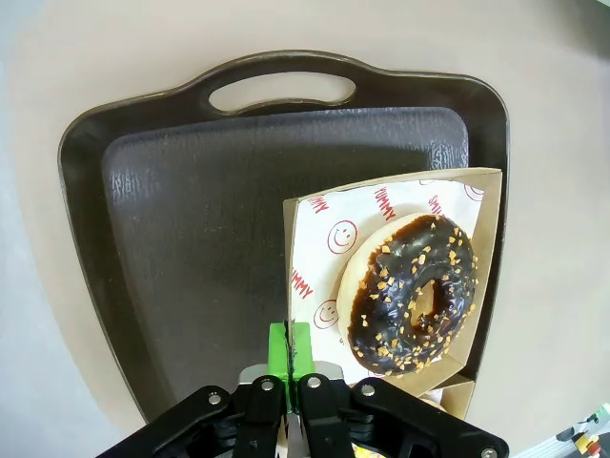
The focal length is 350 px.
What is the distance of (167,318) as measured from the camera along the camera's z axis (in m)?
0.241

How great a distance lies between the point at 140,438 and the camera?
0.245 feet

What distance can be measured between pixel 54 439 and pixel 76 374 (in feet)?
0.500

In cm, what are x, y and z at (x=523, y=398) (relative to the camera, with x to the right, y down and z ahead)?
(27.1, 19.6, 32.3)

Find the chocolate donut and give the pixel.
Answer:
(412, 293)

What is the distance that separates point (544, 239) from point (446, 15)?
0.206 meters

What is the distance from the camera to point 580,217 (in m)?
0.252

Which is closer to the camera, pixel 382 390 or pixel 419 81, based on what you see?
pixel 382 390

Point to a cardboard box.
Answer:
[295, 286]

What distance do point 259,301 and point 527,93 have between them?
264mm

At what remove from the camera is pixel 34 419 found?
280 mm

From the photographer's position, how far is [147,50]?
18.6 cm

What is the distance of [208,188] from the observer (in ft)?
0.704

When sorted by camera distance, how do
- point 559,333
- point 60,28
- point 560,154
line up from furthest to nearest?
1. point 559,333
2. point 560,154
3. point 60,28

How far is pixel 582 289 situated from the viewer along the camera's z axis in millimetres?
281

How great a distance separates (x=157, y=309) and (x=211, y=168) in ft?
0.368

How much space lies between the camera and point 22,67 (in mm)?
174

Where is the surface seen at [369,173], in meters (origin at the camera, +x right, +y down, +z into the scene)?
(0.046, -0.041, 0.222)

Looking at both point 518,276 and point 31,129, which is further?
point 518,276
